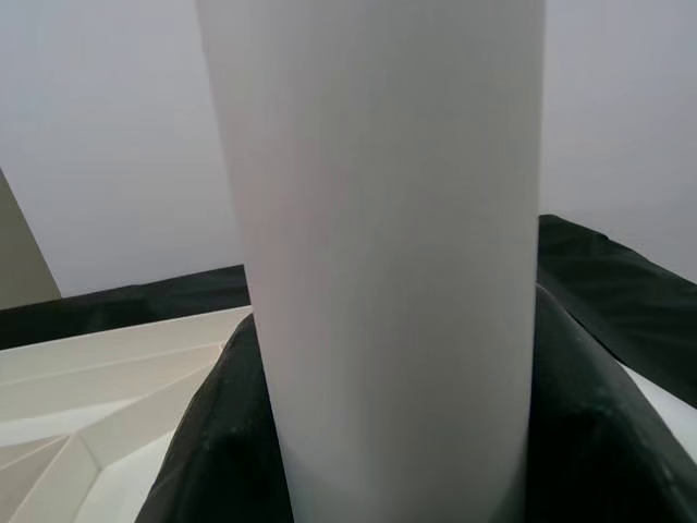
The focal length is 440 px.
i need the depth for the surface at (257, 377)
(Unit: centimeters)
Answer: Somewhere near 6.3 centimeters.
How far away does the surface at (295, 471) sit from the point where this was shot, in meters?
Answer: It's roughly 0.062 meters from the lens.
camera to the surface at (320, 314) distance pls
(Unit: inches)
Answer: The depth is 2.2 inches.
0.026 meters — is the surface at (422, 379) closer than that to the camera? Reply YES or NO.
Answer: NO
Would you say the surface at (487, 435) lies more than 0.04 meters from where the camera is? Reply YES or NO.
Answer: YES
